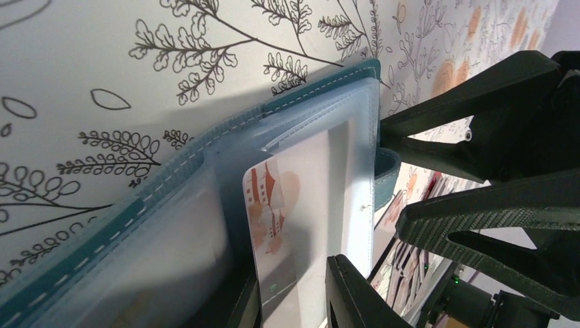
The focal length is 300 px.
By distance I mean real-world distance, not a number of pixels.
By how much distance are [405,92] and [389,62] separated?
0.03m

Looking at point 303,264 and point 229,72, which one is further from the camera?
point 303,264

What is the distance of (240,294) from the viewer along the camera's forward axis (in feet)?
0.22

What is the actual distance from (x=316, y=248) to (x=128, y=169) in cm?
6.4

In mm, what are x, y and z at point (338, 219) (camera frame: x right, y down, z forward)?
(17, 20, 107)

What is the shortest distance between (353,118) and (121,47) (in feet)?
0.22

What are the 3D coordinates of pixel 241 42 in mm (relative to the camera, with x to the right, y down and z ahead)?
(-12, -30, 73)

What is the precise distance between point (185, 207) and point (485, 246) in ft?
0.34

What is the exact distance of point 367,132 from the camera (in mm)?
108

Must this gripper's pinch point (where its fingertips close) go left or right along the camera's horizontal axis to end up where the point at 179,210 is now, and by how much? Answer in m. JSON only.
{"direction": "left", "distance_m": 0.027}

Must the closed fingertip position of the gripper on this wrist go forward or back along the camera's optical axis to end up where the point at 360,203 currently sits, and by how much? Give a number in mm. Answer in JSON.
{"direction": "forward", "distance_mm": 20}

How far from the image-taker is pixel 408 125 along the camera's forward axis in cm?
13.0

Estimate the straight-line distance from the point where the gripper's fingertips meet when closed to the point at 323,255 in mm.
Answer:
15

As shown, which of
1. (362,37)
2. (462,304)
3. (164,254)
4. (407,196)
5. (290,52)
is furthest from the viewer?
(462,304)

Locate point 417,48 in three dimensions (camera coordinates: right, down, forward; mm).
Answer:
(64, -58, 149)

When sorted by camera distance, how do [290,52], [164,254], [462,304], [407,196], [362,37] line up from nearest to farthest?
[164,254], [290,52], [362,37], [407,196], [462,304]

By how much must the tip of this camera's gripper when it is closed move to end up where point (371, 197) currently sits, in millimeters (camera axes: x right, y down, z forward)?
(31, -21, 25)

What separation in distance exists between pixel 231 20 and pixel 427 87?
14.4 cm

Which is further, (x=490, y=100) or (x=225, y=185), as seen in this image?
(x=490, y=100)

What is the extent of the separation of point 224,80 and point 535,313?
52.1 cm

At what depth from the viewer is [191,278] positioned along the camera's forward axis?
7.0 cm

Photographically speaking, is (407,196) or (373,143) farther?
(407,196)

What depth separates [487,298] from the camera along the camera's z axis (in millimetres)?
442

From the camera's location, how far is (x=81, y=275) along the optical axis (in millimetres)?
56

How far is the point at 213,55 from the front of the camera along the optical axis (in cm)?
6.9

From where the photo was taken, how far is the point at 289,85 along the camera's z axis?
0.09m

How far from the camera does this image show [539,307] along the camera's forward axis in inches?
15.60
